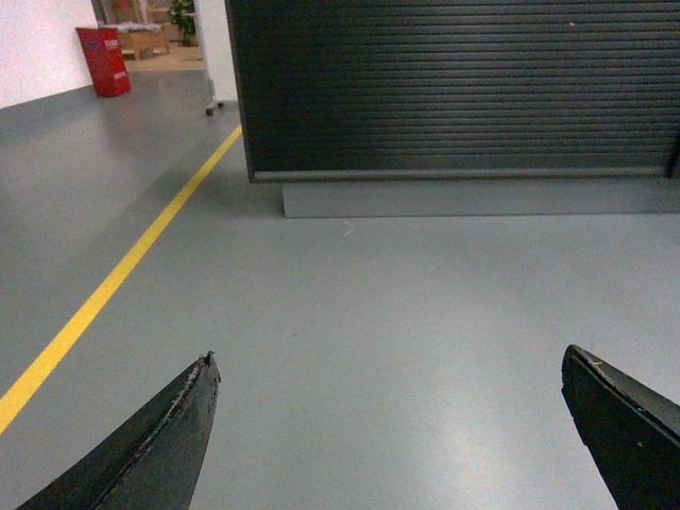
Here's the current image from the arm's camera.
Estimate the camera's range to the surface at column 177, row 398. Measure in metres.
It's about 0.082m away.
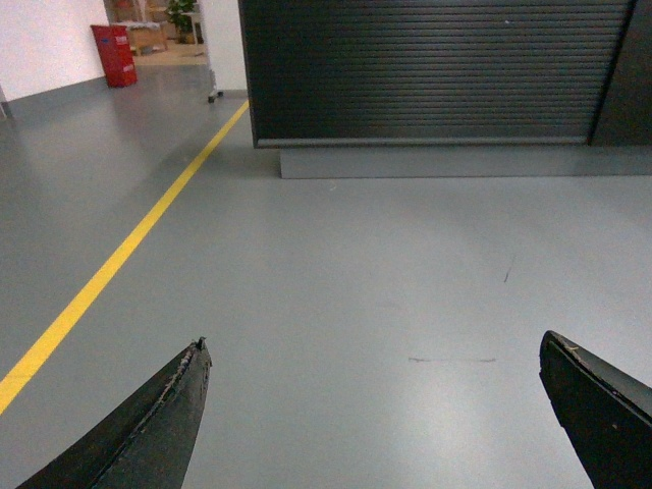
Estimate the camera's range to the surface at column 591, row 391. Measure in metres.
It's about 0.081m away.
